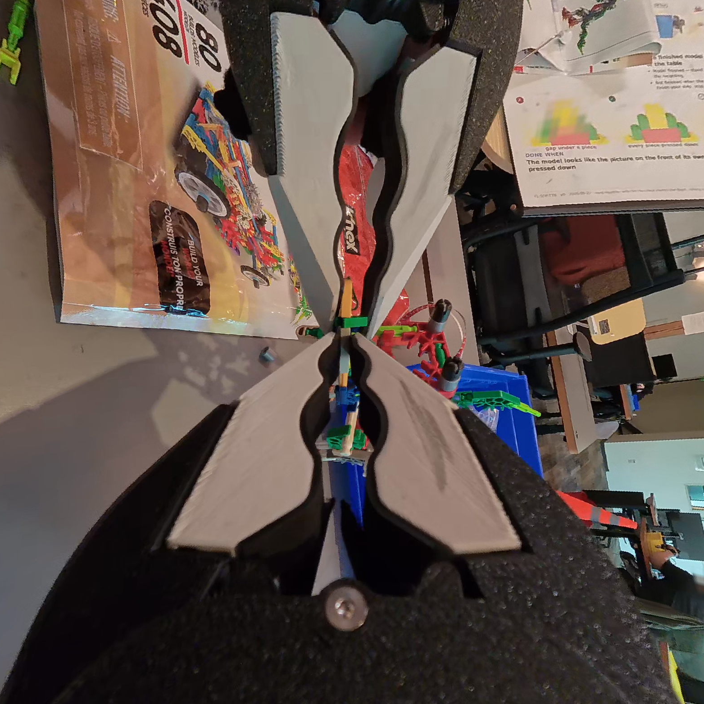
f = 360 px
Input: Taking depth into account, what's the distance between the spot at pixel (383, 424) and the yellow rod near (346, 300)? Tell me briefly.
Output: Straight line: 68 millimeters.
Input: Give me the depth of the spot at pixel (383, 424). Answer in a sentence.
Output: The camera is 91 millimeters from the spot at pixel (383, 424).
Input: how far the model near (348, 430) from the spot at pixel (315, 559)
Answer in a sentence.
Output: That's roughly 179 millimeters.
Input: From where this photo was taken, how far away is the spot at pixel (259, 600)? Answer in a sentence.
Output: It's roughly 50 millimeters from the lens.
Input: does the yellow rod near (346, 300) sit closer to the lens than the spot at pixel (315, 559) does
Output: Yes
Input: Any idea how far the spot at pixel (460, 24) is from the spot at pixel (198, 447)? Tell me briefly.
Output: Approximately 146 millimeters.
